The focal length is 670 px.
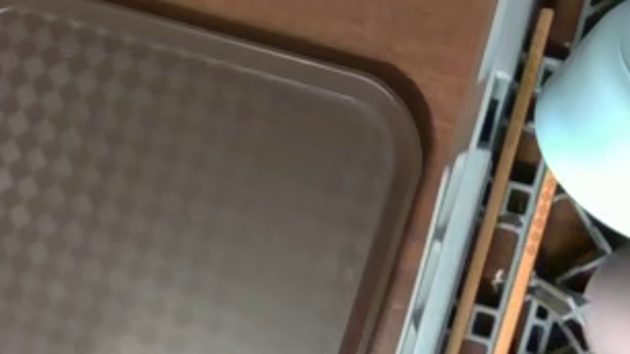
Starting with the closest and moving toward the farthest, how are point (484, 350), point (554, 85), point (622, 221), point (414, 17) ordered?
point (622, 221)
point (554, 85)
point (484, 350)
point (414, 17)

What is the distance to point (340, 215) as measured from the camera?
0.375m

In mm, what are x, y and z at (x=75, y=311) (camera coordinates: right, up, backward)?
(-142, -81, -396)

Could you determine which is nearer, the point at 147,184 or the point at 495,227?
the point at 495,227

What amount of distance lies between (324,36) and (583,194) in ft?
0.586

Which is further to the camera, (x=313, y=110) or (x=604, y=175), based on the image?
(x=313, y=110)

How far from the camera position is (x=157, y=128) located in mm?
395

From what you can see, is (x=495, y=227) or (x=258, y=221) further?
(x=258, y=221)

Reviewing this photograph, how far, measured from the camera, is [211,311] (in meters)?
0.383

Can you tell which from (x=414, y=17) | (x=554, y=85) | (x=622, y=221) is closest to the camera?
(x=622, y=221)

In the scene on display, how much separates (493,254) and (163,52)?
22.0 cm

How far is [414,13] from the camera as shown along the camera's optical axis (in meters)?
0.378

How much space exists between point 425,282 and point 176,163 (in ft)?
0.547

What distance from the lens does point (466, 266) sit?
34.4 centimetres

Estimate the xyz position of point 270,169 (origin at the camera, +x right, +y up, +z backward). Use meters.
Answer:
(-0.025, 0.004, -0.383)

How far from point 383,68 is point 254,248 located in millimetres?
125

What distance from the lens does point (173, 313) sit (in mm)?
386

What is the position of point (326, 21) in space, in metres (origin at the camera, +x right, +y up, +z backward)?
(0.007, 0.088, -0.385)

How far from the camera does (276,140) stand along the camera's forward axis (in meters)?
0.383

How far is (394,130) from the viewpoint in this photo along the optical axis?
0.372 m

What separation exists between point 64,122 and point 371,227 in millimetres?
193

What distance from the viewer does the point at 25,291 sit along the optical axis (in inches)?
15.83
